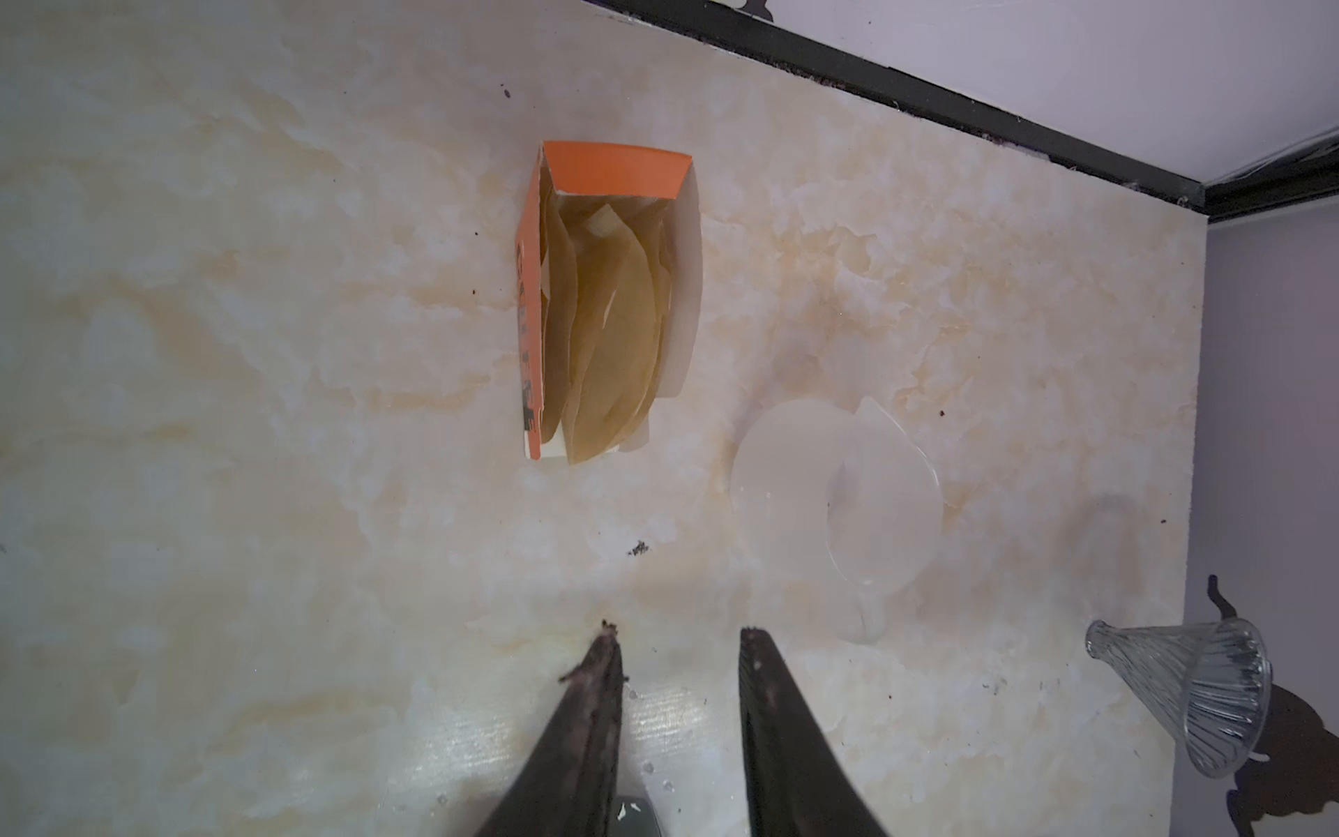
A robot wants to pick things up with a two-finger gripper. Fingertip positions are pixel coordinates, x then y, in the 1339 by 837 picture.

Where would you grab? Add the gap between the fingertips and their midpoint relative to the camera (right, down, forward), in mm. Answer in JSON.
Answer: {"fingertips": [[507, 340], [701, 335]], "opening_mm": 82, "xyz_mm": [-28, -24, 195]}

